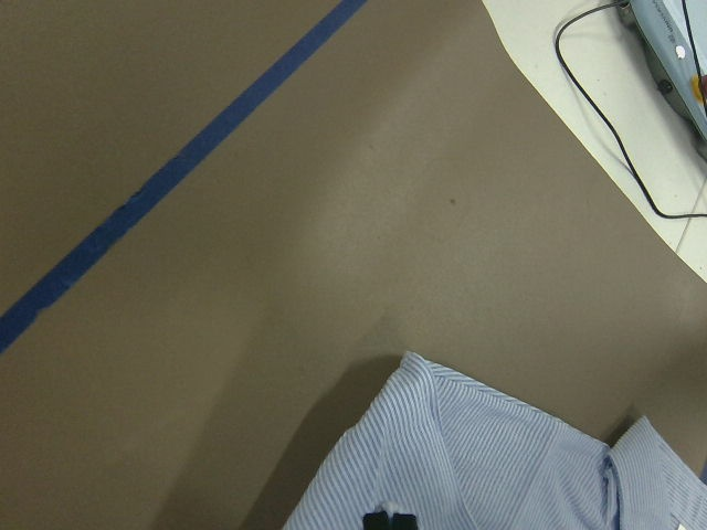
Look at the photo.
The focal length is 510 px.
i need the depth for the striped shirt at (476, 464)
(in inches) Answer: 10.8
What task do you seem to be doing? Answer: Possibly handling or folding cloth
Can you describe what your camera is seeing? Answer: A striped piece of clothing or cloth lies on a brown surface with a strip of tape across it, and a device with a cable sits on a white surface in the corner.
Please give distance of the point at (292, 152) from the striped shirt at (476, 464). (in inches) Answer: 7.5
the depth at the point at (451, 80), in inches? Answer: 12.7
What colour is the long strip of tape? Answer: The tape is blue.
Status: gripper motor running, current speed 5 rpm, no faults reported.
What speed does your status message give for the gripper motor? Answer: 5 rpm
